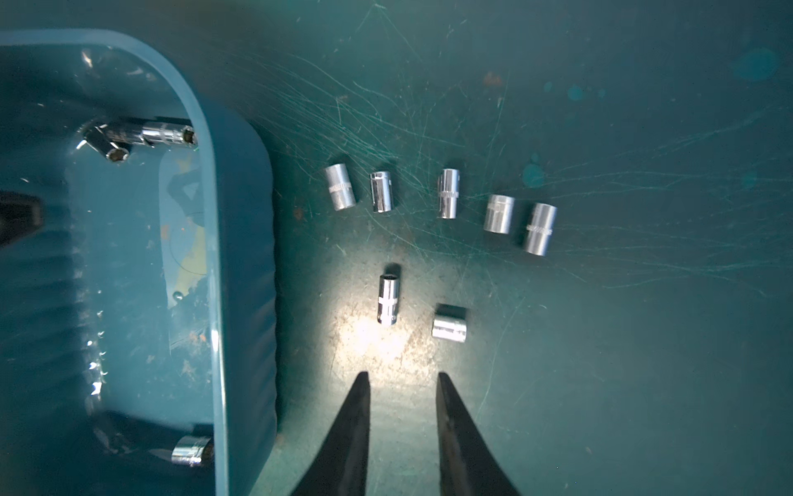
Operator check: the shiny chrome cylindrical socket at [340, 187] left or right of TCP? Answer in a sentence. For alignment with the shiny chrome cylindrical socket at [340, 187], the direction of travel is left.
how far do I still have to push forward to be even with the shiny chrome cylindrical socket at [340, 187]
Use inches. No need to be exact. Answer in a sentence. Depth-wise, along the approach, the shiny chrome cylindrical socket at [340, 187] lies in front of the fingers by 4 inches.
